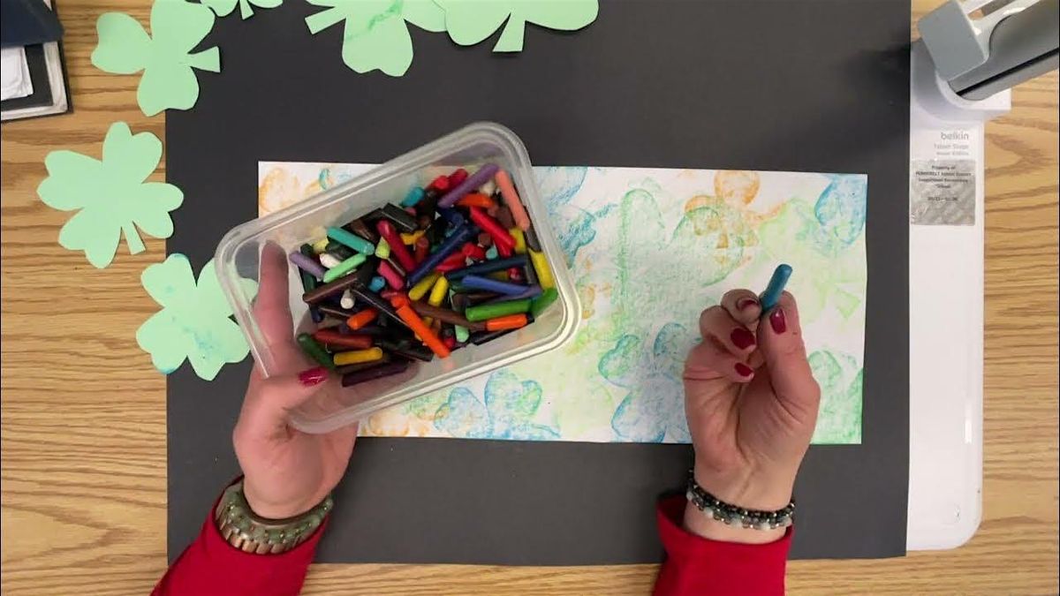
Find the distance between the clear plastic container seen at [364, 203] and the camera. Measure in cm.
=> 55.1 cm
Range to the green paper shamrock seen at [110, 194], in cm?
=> 58.2 cm
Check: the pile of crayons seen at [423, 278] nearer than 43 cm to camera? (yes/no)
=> no
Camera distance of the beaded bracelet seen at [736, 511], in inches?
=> 22.0 in
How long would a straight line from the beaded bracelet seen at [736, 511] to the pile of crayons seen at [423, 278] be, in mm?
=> 220 mm
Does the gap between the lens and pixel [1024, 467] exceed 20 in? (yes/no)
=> yes
